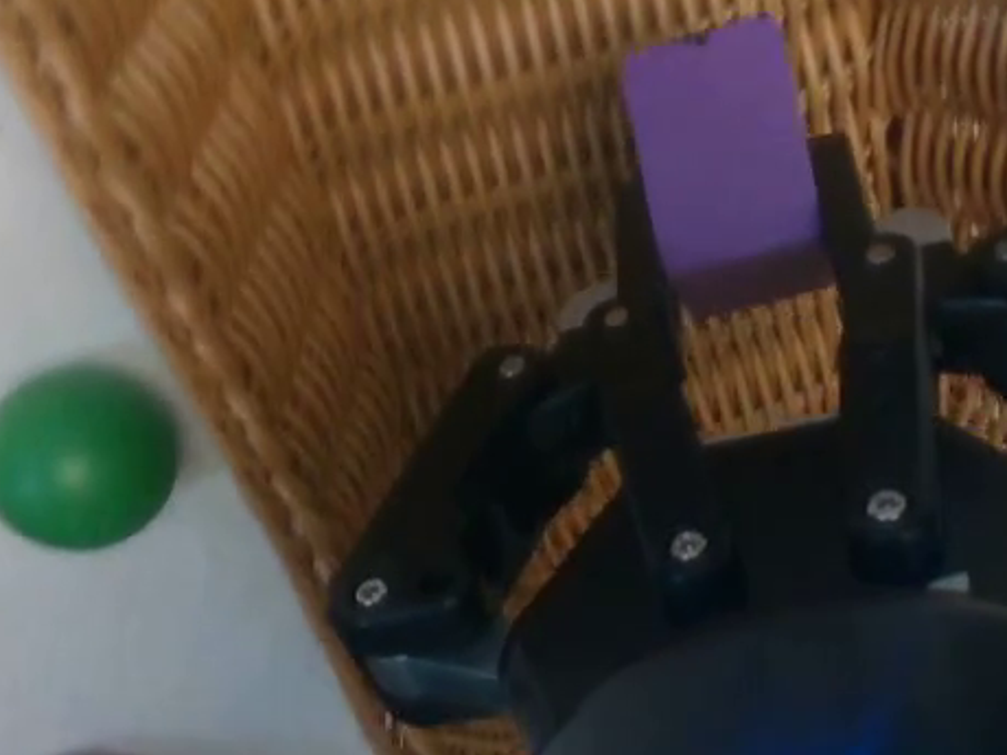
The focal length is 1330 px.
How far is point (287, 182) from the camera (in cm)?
28.6
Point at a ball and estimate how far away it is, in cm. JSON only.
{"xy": [77, 458], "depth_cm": 30.6}
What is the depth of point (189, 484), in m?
0.358
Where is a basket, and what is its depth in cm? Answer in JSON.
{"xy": [397, 154], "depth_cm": 29.6}
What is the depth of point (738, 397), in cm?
34.3
